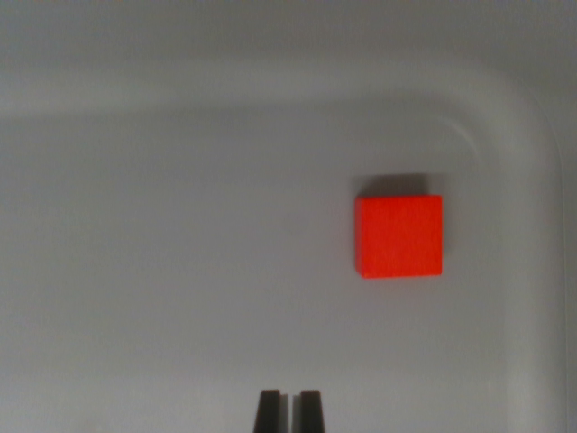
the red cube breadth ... 47 mm.
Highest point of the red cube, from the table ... 18 mm.
